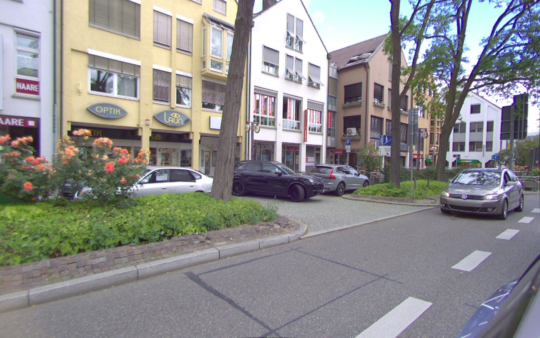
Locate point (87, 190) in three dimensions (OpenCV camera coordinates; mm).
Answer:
(-3106, 419, 4844)

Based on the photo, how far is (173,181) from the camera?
363 inches

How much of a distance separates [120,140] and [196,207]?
1465 cm

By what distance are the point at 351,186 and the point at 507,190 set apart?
301 inches

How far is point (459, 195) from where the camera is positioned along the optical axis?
9009 millimetres

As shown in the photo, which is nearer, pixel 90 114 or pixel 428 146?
pixel 90 114

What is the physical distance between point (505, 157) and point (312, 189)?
44970 mm

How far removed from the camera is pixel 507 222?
7853 mm

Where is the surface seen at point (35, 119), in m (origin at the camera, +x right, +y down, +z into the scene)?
(-11.13, -2.14, 13.43)

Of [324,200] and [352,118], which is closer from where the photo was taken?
[324,200]

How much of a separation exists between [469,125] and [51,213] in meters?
61.8

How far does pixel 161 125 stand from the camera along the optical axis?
17.1m

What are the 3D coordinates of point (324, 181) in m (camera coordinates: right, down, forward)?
(3.11, 0.80, 14.90)

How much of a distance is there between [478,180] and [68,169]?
1272 cm

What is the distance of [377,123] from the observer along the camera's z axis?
29.4 meters

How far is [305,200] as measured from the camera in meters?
12.5

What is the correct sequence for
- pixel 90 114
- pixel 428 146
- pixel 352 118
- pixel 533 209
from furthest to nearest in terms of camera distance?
1. pixel 428 146
2. pixel 352 118
3. pixel 90 114
4. pixel 533 209

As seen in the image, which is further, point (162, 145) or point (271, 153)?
point (271, 153)

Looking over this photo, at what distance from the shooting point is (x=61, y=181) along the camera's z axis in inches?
219

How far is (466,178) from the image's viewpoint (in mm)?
10663

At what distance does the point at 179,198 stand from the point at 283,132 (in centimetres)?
1805

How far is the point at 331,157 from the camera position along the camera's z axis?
33.6 metres

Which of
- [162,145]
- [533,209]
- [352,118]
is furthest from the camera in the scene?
[352,118]
